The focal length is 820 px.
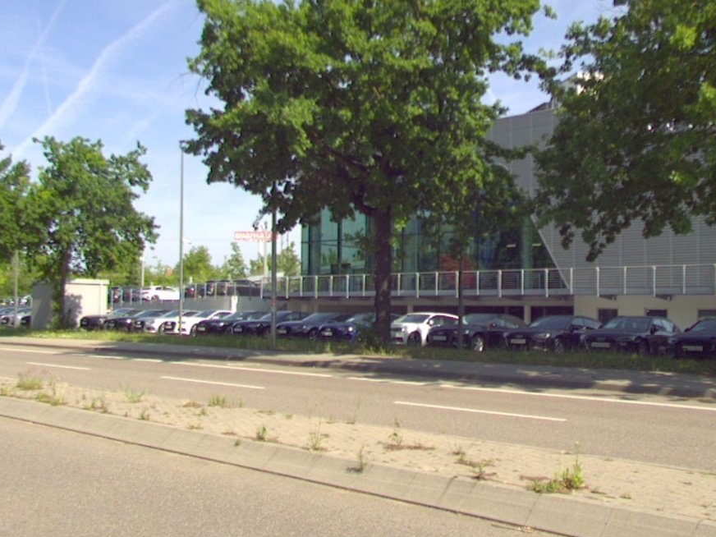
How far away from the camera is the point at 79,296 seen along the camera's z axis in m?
43.8

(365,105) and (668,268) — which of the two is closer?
(365,105)

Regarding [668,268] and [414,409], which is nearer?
[414,409]

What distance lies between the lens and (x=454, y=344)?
25743mm

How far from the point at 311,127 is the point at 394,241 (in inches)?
154

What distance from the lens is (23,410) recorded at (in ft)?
32.1

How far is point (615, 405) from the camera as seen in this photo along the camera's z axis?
12.8m

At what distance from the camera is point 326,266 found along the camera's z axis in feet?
236

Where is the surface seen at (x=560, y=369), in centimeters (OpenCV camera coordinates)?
(462, 225, 1846)

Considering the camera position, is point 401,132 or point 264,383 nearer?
point 264,383

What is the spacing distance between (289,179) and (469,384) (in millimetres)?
10818

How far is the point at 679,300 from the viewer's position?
36.8 metres

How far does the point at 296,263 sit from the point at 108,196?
126 feet

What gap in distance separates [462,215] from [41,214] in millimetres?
21150

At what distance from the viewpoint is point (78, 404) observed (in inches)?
384

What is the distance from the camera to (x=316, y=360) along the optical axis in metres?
22.6

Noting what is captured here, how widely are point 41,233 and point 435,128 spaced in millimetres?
19904

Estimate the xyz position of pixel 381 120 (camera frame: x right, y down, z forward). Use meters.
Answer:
(0.61, -3.59, 20.42)

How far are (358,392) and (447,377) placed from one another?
4206mm

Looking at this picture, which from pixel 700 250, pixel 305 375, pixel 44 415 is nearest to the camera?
pixel 44 415

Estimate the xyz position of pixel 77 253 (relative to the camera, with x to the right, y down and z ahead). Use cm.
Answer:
(-1319, -69, 3936)

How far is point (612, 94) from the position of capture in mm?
15302

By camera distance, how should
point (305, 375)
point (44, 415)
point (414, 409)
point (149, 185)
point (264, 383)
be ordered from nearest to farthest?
1. point (44, 415)
2. point (414, 409)
3. point (264, 383)
4. point (305, 375)
5. point (149, 185)
